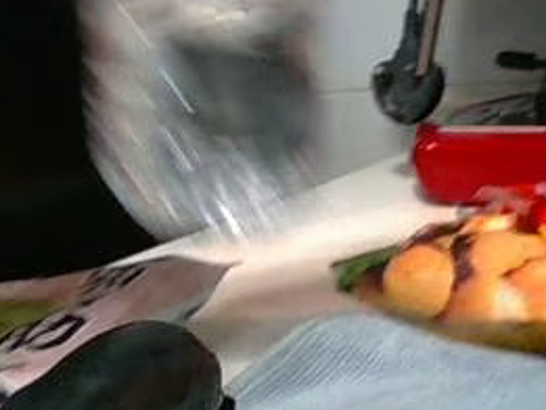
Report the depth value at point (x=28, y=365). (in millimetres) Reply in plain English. About 222 mm from the camera.
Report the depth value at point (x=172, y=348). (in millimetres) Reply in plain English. About 94 mm from the camera.
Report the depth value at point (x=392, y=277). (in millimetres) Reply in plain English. About 264 mm from the camera.
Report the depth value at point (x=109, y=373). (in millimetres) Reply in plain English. About 83 mm from the camera.
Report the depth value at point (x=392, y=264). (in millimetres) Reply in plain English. About 268 mm from the camera.
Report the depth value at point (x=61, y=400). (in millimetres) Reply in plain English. About 77 mm from the camera.
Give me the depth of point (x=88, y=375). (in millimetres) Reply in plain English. About 82 mm from the camera.
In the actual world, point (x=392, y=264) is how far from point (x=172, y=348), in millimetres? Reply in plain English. About 181 mm, straight-line.
